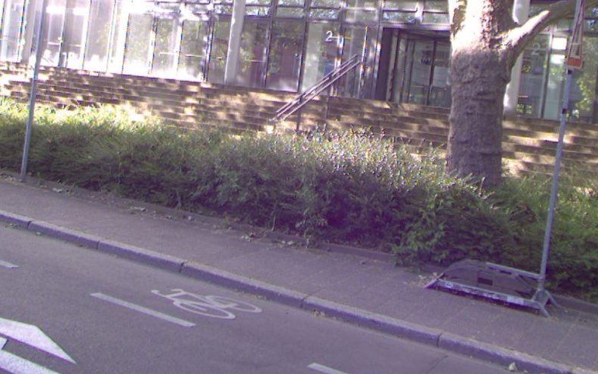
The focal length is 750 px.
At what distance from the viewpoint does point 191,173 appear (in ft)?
33.5

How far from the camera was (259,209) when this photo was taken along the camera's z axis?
9597 mm

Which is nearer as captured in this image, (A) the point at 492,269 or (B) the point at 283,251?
(A) the point at 492,269

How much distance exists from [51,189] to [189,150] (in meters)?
2.44

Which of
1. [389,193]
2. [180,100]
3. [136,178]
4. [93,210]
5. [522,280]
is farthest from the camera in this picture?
[180,100]

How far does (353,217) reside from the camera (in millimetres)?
8855

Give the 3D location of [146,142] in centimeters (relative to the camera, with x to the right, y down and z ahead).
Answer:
(-227, -64, 1097)

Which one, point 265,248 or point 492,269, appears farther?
point 265,248

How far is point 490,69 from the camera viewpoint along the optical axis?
8.66m

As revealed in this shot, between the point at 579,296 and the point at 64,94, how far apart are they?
16295mm

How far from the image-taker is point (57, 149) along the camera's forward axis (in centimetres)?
1119

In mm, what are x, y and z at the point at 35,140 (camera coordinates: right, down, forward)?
(-4250, -721, 11705)

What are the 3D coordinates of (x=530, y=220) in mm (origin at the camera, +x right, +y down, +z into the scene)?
(2590, 342, 8679)

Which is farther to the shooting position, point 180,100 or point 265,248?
point 180,100

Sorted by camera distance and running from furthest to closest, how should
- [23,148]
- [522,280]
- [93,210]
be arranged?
[23,148]
[93,210]
[522,280]

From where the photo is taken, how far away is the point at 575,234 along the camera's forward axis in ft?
26.4

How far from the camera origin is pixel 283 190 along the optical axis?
932cm

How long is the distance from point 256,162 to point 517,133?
8004 millimetres

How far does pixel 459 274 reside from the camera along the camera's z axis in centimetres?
758

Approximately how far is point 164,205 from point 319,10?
15.4 meters

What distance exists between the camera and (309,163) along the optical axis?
932cm

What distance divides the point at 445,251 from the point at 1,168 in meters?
7.30

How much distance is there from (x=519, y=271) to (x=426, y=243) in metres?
1.14
